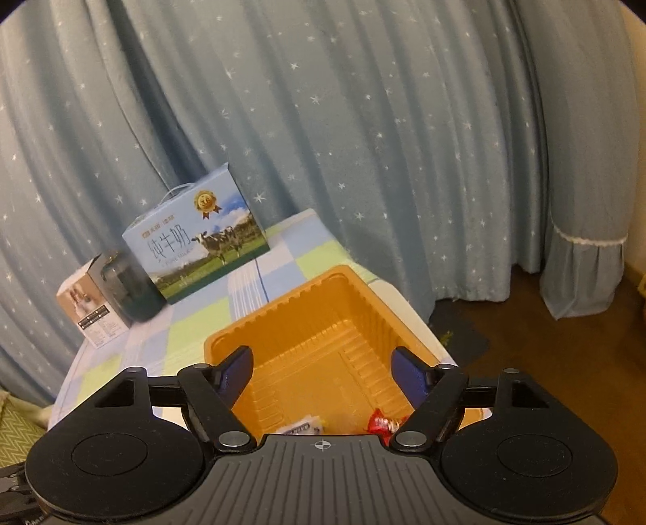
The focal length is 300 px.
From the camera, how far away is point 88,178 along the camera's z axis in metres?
0.654

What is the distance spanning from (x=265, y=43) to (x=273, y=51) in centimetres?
3.3

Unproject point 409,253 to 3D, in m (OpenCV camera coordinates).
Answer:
(0.316, -0.095, 1.072)

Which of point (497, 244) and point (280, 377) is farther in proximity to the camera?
point (497, 244)

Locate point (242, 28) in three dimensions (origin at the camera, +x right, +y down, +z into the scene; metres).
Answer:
(-0.206, -0.640, 0.552)

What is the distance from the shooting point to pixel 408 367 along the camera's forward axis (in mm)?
110

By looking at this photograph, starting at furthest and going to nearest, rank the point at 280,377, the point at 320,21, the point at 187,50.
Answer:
the point at 320,21
the point at 187,50
the point at 280,377

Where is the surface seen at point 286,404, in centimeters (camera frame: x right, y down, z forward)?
(-4.3, 14.7, 33.5)

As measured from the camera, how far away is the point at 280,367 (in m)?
0.383

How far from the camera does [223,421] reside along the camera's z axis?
0.063 m

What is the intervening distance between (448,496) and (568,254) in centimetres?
123.1

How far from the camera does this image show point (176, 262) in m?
0.609

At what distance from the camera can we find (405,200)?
988 millimetres

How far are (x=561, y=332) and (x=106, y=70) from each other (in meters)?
1.772

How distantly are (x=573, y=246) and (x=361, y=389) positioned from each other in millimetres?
1046

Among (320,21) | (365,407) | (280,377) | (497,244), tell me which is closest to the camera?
(365,407)

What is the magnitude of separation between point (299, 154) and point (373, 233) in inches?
13.65

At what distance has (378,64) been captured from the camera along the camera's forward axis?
28.39 inches

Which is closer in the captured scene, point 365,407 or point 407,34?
point 365,407

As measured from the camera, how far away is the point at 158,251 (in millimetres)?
587

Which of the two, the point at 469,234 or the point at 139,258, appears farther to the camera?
the point at 469,234

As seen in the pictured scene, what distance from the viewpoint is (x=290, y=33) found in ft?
1.917

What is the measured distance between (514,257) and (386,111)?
934mm
